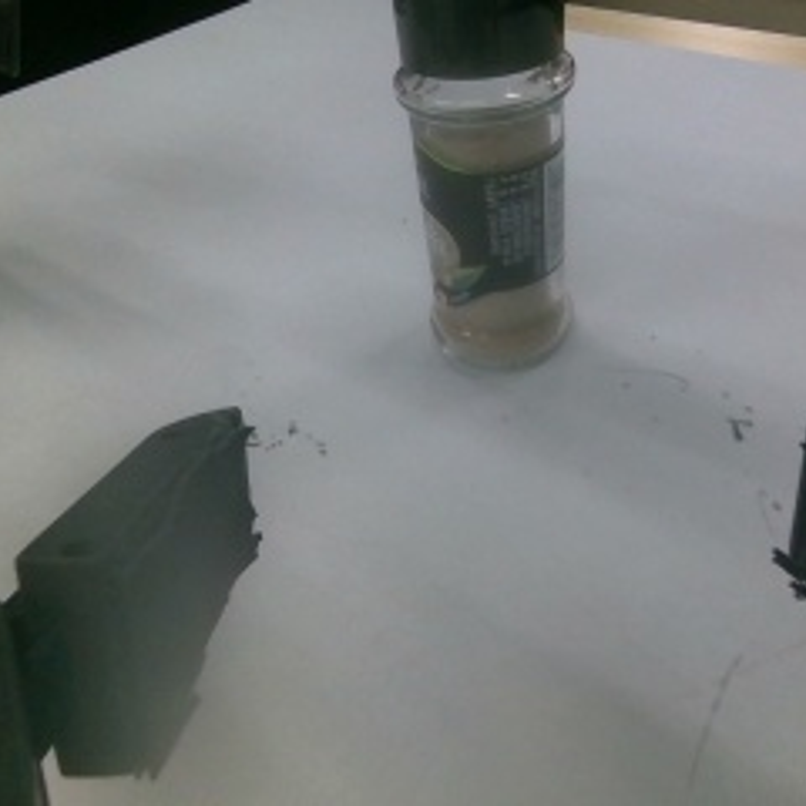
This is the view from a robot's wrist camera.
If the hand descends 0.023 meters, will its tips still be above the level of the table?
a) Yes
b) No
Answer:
a) Yes
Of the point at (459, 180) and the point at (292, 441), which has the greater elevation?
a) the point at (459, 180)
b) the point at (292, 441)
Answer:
a) the point at (459, 180)
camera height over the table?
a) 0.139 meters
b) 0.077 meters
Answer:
a) 0.139 meters
